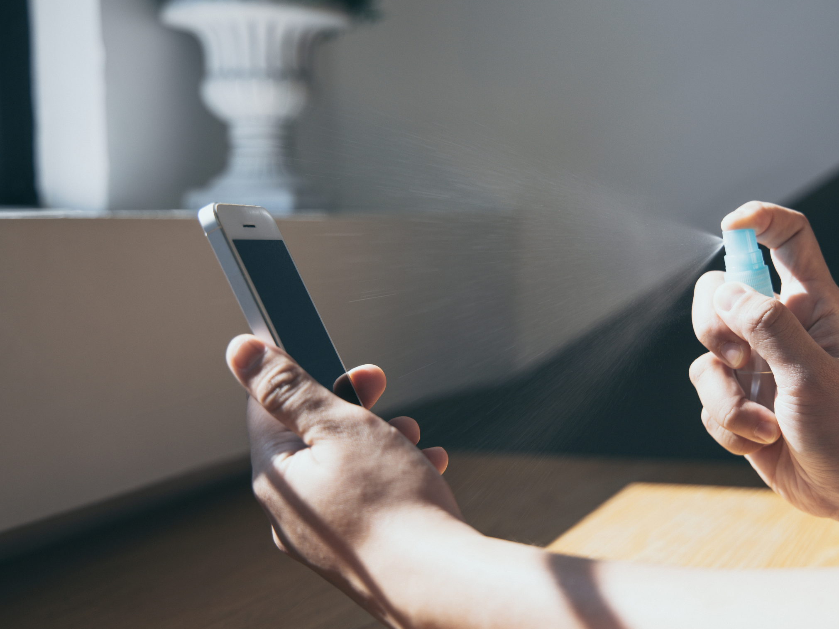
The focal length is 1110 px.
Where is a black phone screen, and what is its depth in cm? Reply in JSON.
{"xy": [290, 308], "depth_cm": 49.0}
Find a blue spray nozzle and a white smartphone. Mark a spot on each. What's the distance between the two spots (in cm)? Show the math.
Blue spray nozzle: pixel (746, 261), depth: about 52.4 cm
White smartphone: pixel (273, 291), depth: about 48.4 cm
Offset in the image plane: about 21.5 cm
Depth offset = 52.4 - 48.4 = 4.0 cm
Straight-line distance = sqrt(offset in the image plane^2 + depth offset^2) = sqrt(21.5^2 + 4.0^2) = 21.9 cm
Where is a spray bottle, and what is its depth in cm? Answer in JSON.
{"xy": [760, 281], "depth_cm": 52.0}
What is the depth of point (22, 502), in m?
0.66
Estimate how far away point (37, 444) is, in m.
0.67
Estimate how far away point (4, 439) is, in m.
0.65
